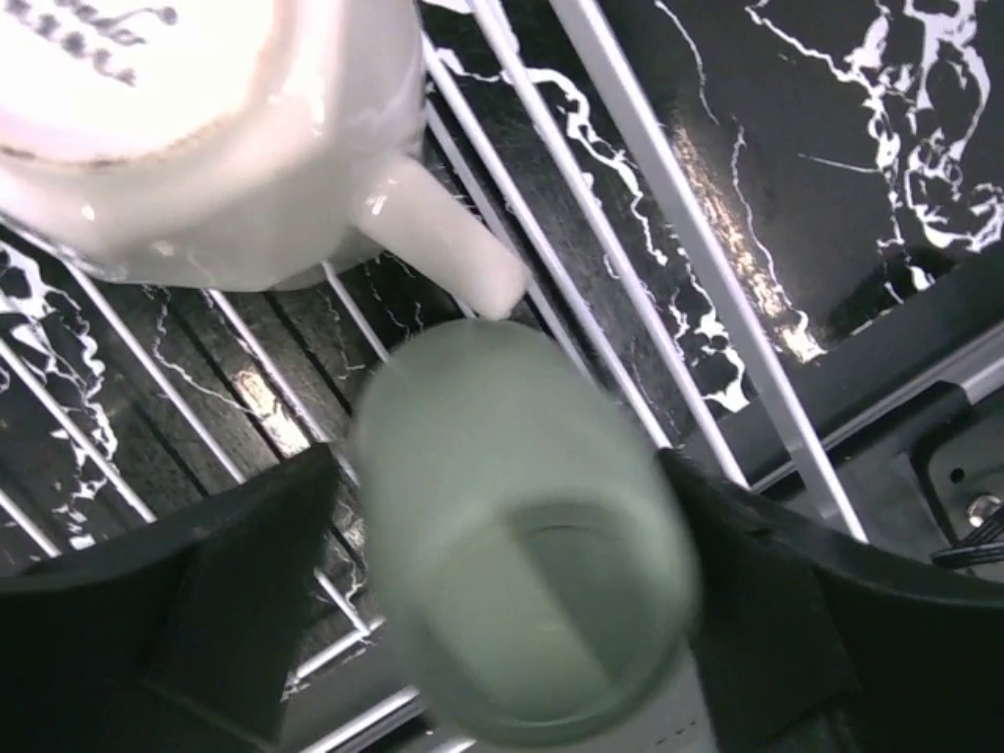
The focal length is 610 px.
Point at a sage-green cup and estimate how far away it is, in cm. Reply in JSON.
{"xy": [531, 549], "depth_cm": 9.4}
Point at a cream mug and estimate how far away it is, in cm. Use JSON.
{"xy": [225, 145], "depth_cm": 7.4}
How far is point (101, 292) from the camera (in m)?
0.195
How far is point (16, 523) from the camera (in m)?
0.206
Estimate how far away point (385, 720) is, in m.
0.238
